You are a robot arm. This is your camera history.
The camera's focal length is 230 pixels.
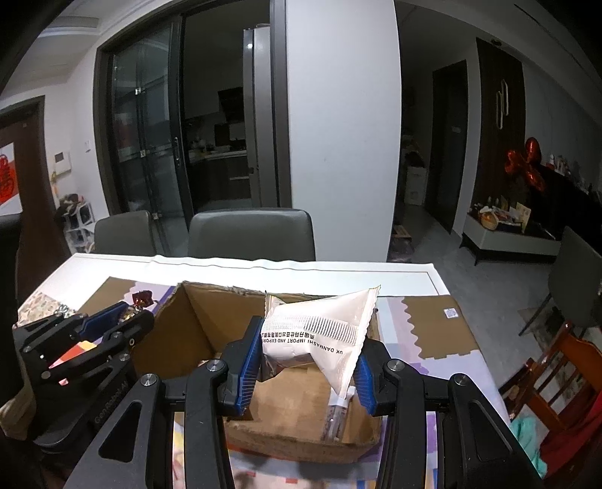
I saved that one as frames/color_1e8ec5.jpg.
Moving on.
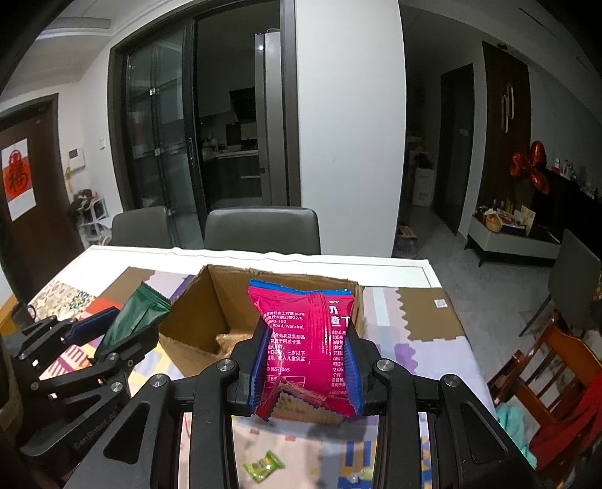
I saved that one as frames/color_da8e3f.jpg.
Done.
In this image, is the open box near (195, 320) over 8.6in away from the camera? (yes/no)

Yes

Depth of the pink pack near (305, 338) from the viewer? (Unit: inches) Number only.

3.7

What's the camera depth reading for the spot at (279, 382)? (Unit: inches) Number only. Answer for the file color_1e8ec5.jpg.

11.8

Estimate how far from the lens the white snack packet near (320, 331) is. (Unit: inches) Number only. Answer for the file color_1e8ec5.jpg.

3.7

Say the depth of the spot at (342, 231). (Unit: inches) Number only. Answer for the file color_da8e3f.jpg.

56.5

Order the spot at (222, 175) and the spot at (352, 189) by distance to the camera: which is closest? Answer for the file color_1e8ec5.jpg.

spot at (352, 189)

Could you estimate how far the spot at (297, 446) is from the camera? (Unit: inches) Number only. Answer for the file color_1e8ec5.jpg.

5.0

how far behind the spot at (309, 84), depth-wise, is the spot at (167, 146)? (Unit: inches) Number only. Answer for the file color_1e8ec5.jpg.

12.5

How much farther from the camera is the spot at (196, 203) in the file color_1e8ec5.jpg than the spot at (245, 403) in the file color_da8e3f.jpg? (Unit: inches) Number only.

59.9

